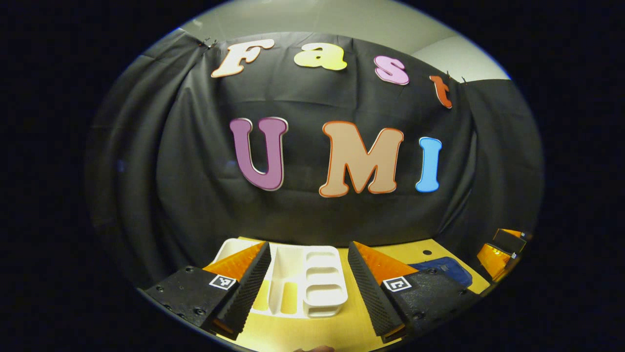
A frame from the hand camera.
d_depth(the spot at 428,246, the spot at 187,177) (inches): 4
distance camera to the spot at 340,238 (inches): 26
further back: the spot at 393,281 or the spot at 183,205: spot at 183,205
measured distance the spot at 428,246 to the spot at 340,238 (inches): 21
